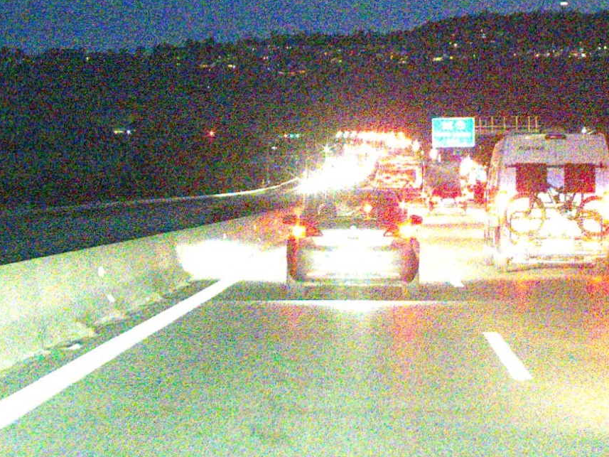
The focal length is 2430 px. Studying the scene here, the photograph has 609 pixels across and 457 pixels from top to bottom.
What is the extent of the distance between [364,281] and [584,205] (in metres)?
10.5

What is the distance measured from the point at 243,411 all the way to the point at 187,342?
6973 mm

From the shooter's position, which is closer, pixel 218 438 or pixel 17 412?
pixel 218 438

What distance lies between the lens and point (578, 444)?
14.2m

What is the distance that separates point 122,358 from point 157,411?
465 cm

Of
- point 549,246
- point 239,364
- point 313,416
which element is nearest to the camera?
point 313,416

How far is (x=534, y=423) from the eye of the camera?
1543cm

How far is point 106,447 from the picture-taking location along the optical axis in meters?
14.0

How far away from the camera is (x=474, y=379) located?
18849 millimetres

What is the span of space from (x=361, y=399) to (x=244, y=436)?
2633mm

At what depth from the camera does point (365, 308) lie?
29.0 m

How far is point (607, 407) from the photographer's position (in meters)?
16.5

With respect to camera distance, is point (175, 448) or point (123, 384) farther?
point (123, 384)

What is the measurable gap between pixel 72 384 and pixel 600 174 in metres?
24.0

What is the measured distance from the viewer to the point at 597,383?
728 inches

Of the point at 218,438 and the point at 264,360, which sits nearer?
the point at 218,438

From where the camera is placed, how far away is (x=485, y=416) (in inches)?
622

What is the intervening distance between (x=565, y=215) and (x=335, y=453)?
2769cm

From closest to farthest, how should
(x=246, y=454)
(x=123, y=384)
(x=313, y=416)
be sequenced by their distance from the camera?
(x=246, y=454) < (x=313, y=416) < (x=123, y=384)

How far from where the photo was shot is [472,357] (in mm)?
21146

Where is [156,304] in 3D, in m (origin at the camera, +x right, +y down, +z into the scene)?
(-1.82, 0.92, 29.94)

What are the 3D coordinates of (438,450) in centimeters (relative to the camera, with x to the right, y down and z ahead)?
(77, 126, 1397)

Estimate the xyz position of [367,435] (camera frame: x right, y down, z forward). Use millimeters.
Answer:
(375, 1238, 14674)
